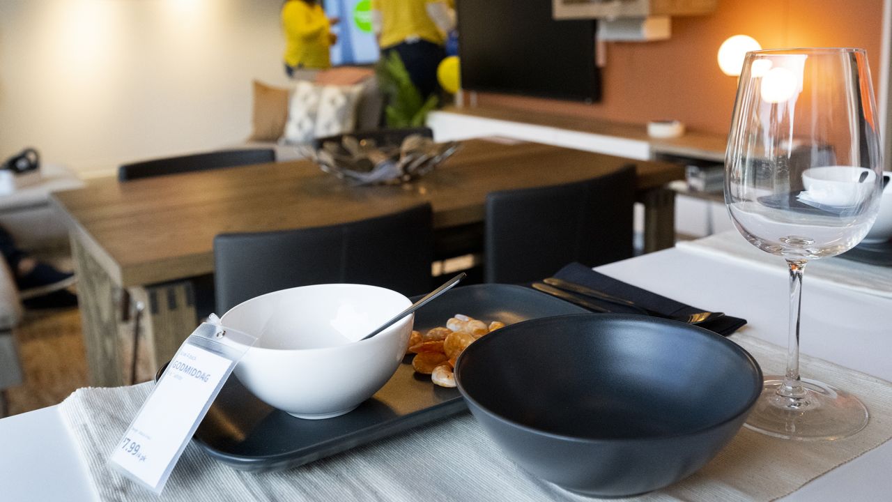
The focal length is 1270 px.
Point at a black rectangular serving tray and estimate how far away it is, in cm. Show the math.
Position in the image: (376, 416)
Edge pixels: (219, 459), (566, 302)
Size in pixels = √((566 - 219)² + (459 - 302)²) = 381 px
Physical size ≈ 22.5 cm
Distance from the camera = focal length · physical size / size in pixels = 1270 · 22.5 / 381 = 75.0 cm
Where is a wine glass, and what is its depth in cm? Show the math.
Position in the image: (805, 199)
Edge pixels: (805, 51), (805, 437)
Size in pixels = 437 - 51 = 386 px
Physical size ≈ 21.7 cm
Distance from the camera = focal length · physical size / size in pixels = 1270 · 21.7 / 386 = 71.4 cm
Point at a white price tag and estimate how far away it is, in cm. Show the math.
Position in the image: (178, 406)
Edge pixels: (131, 477), (226, 330)
Size in pixels = √((226 - 131)² + (477 - 330)²) = 175 px
Physical size ≈ 9.8 cm
Distance from the camera = focal length · physical size / size in pixels = 1270 · 9.8 / 175 = 71.1 cm
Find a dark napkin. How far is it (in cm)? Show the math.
Position in the image: (641, 298)
Edge pixels: (556, 273), (738, 329)
Size in pixels = √((738 - 556)² + (329 - 273)²) = 190 px
Physical size ≈ 14.3 cm
Distance from the camera = focal length · physical size / size in pixels = 1270 · 14.3 / 190 = 95.6 cm
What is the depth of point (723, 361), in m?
0.711
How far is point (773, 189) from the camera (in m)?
0.725
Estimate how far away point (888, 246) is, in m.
1.055
